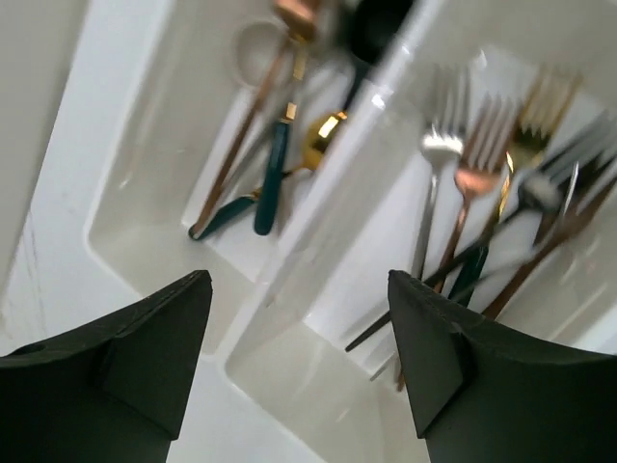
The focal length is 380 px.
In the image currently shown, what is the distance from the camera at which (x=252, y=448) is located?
371mm

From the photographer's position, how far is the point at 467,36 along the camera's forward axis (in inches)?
7.80

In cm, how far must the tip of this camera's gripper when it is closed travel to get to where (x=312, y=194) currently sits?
6.0

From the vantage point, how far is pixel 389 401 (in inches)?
11.21

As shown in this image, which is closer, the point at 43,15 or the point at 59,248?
the point at 43,15

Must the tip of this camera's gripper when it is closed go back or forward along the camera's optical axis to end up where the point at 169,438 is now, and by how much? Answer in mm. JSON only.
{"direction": "back", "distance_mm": 41}

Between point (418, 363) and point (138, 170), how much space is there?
9.59 inches

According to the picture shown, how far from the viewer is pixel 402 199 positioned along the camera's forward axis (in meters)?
0.262

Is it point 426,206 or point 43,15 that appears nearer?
point 426,206

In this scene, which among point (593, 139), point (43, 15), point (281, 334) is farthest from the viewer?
point (43, 15)

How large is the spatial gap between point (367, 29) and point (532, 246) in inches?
6.70

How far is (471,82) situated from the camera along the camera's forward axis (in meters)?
0.224

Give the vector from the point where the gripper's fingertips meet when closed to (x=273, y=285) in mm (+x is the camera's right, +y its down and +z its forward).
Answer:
(-16, 11, 67)

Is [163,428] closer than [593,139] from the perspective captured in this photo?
Yes

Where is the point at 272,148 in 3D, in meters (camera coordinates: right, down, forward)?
(-0.028, -0.063, 0.269)

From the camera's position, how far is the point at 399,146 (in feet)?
0.794

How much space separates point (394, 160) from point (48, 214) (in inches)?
16.02

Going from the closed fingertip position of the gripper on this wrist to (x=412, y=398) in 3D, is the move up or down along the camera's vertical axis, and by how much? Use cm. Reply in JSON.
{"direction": "down", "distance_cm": 3.4}

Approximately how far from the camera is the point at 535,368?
52 millimetres

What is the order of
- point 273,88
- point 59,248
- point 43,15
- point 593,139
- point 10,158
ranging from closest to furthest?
point 593,139 → point 273,88 → point 43,15 → point 10,158 → point 59,248

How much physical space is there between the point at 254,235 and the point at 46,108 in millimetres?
275

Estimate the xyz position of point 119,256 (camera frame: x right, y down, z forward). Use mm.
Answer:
(-144, 14, 281)

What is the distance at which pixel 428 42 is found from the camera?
173 mm

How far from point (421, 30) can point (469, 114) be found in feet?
0.282

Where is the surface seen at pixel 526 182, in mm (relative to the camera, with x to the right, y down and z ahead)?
(132, -33, 229)

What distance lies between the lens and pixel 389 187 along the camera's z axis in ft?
0.860

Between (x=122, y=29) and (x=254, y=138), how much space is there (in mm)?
188
